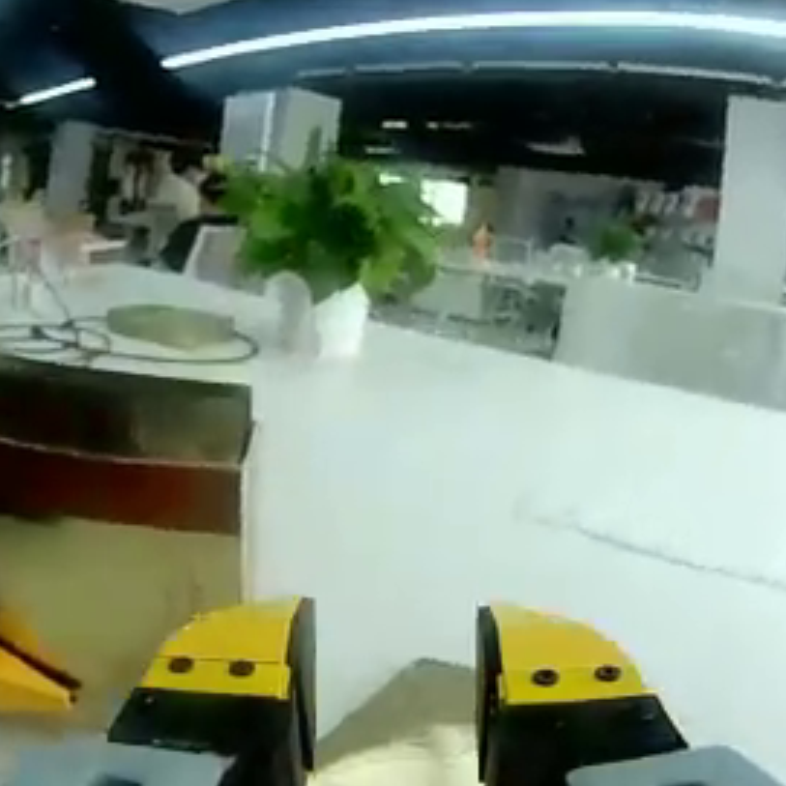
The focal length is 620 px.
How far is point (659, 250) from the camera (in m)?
5.441
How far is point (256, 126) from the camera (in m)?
5.692
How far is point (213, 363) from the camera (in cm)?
83.2
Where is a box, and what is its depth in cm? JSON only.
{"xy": [85, 488], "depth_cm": 16.9}
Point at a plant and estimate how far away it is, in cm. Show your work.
Location: (332, 221)
Opposite edges: (326, 161), (332, 294)
Span in pixels = √((332 - 326)² + (294 - 161)²) = 133 px
Real span ≈ 19.5 cm
Distance from the camera = focal length × real span / span in pixels = 620 × 19.5 / 133 = 90.9 cm
